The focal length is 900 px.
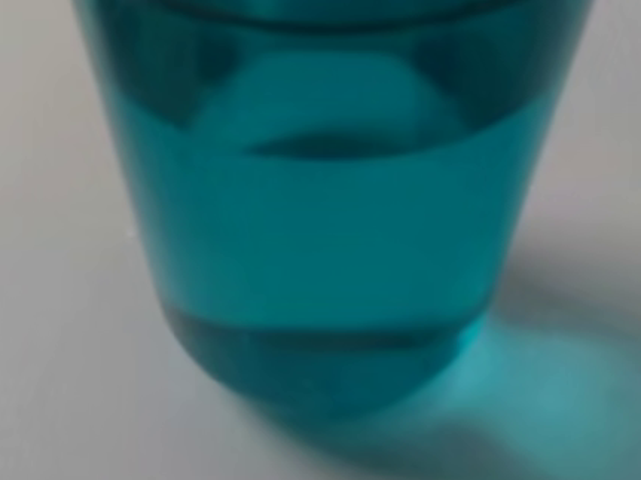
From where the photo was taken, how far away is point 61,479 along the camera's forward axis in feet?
0.53

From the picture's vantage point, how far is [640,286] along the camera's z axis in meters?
0.19

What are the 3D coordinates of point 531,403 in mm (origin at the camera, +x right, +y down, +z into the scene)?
(41, 32, 177)

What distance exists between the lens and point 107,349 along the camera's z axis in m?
0.18

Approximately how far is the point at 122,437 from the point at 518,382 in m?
0.08

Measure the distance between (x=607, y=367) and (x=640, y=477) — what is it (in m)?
0.02

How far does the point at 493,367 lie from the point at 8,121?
5.00 inches

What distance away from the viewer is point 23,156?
0.21m

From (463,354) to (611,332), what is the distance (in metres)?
0.03

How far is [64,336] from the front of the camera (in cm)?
18.0

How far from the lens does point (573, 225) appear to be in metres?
0.20

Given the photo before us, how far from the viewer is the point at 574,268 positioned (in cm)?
19.7

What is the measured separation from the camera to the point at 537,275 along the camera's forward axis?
0.643 ft

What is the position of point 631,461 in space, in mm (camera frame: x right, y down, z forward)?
(57, 41, 170)

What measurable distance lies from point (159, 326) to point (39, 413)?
0.095 feet

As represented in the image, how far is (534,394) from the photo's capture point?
0.18m

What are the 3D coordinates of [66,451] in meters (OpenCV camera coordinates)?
(-0.047, 0.039, 0.165)

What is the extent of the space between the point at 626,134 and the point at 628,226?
0.03m
